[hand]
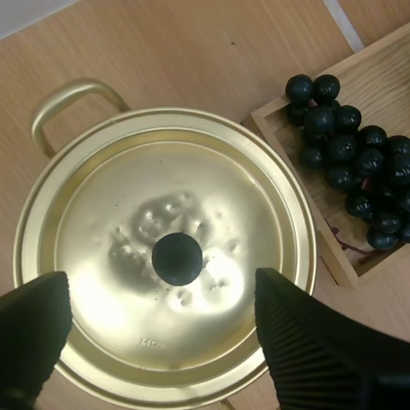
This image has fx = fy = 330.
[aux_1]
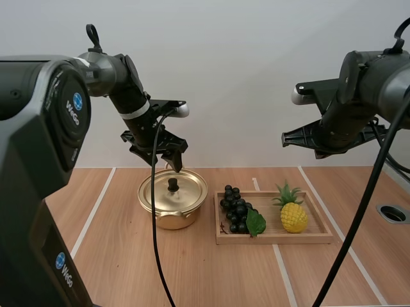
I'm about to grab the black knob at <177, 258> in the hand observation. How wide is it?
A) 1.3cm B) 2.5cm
B
